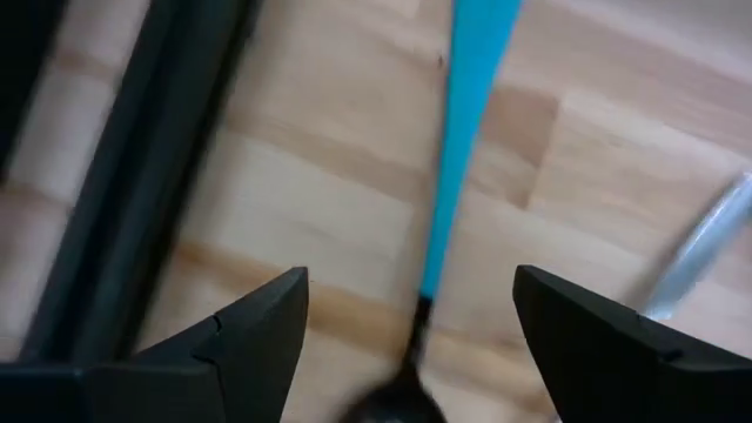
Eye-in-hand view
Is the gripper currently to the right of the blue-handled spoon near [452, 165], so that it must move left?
No.
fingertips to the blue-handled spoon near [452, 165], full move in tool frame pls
Right by 1.4 cm; up by 2.8 cm; forward by 2.5 cm.
